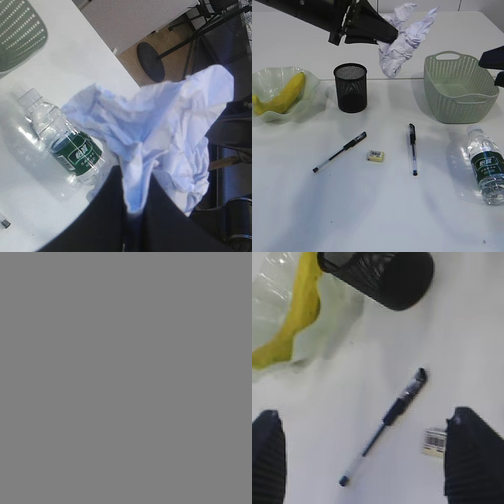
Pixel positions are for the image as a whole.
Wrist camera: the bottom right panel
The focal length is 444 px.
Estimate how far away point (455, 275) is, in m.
0.47
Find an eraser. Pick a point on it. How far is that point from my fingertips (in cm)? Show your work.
Where the fingertips would meet: pixel (361, 421), depth ≈ 12.1 cm
Eraser: pixel (436, 441), depth ≈ 40.6 cm
Ahead = object depth - fingertip depth = 40.6 - 12.1 = 28.5 cm
Right of the fingertips ≈ 6.5 cm
Down from the fingertips ≈ 7.8 cm
Total distance = √(ahead² + right² + down²) = √(28.5² + 6.5² + 7.8²) = 30.3 cm
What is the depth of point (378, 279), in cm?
46.1
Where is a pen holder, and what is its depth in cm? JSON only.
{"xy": [378, 259], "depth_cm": 44.6}
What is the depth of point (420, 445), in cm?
42.2
